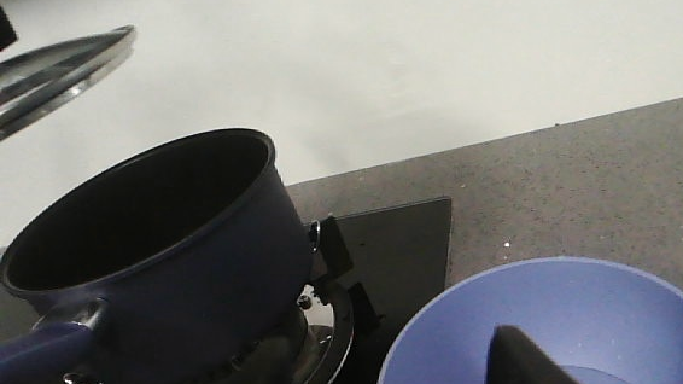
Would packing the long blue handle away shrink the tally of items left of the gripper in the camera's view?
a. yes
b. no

a

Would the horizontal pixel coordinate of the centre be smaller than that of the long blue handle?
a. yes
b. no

b

